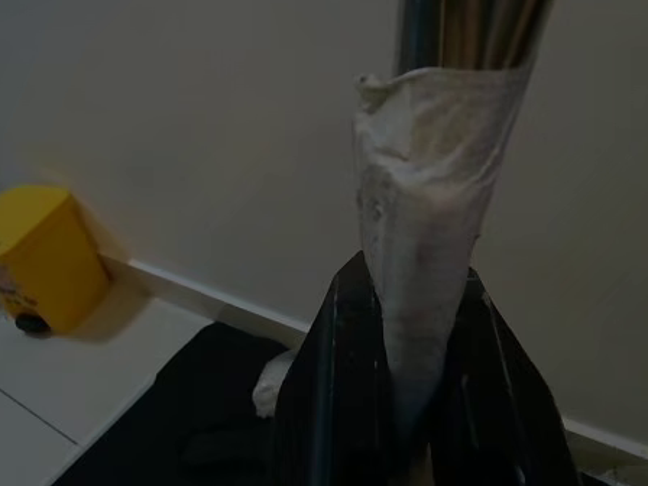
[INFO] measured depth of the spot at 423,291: 6.2 cm
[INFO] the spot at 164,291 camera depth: 112.1 cm
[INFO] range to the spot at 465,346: 6.9 cm
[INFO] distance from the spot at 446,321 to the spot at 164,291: 110.6 cm
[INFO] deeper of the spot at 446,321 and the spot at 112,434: The spot at 112,434
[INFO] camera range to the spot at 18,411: 99.8 cm
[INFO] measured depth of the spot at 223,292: 102.2 cm
